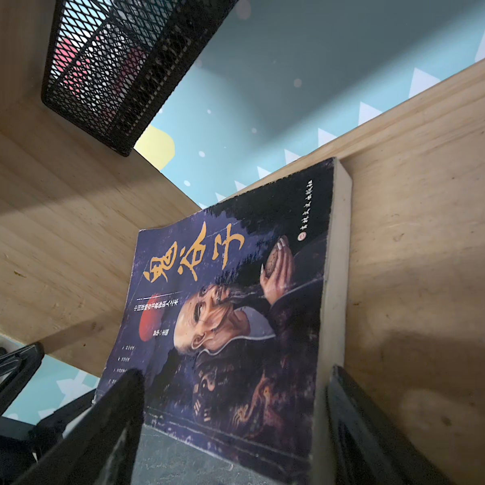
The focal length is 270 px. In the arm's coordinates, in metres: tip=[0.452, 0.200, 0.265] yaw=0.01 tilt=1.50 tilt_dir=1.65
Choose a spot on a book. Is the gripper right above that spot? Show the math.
Book: at (232, 330)
Where the gripper would land: (264, 406)
Gap right in the image ≈ -0.010 m
Gap up in the image ≈ 0.034 m
Image right, in the arm's axes = (cos(yaw), sin(yaw)) = (cos(0.01), sin(0.01)) = (1.000, 0.010)
Image up, in the arm's axes = (-sin(yaw), cos(yaw)) = (-0.010, 1.000)
Move = gap right × image right + gap up × image up = -0.010 × (1.000, 0.010) + 0.034 × (-0.010, 1.000) = (-0.010, 0.034) m
Target = tip + move = (0.452, 0.200) + (-0.010, 0.034) = (0.442, 0.234) m
Length of the move = √((-0.010)² + 0.034²) = 0.035 m
Lined up (within 0.02 m)? 0.035 ≥ 0.02, so no
